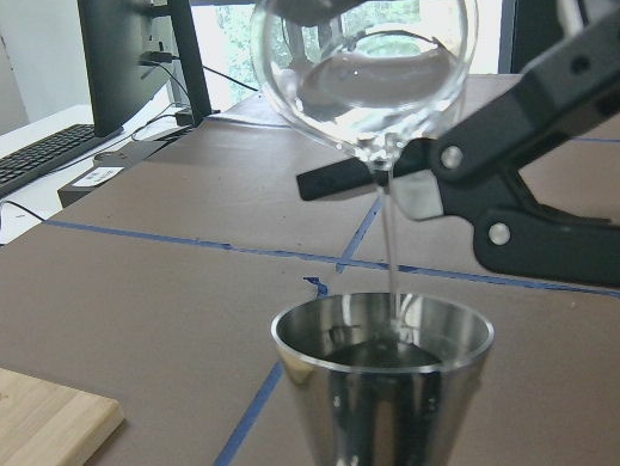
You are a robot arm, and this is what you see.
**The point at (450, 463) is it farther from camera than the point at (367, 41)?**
Yes

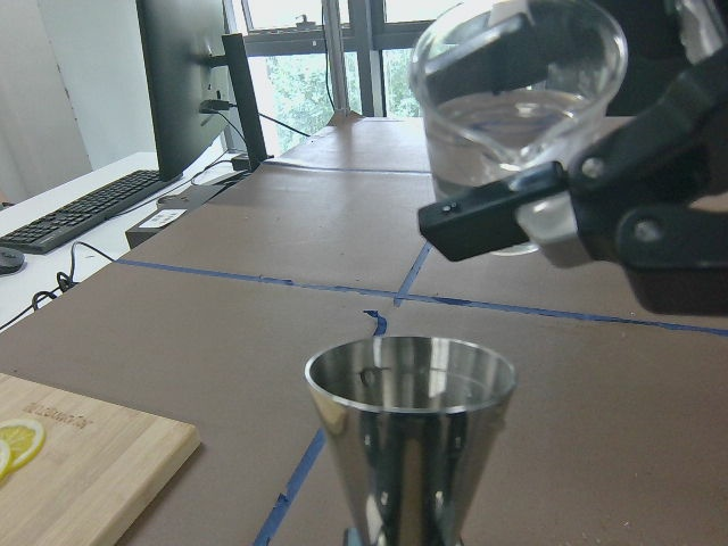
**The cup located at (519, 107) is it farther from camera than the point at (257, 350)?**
No

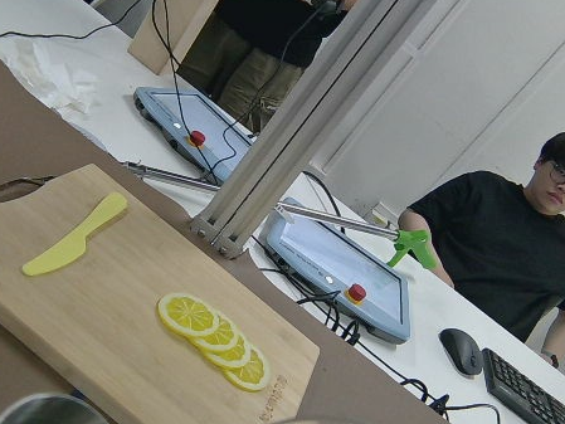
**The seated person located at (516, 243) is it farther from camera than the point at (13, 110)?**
Yes

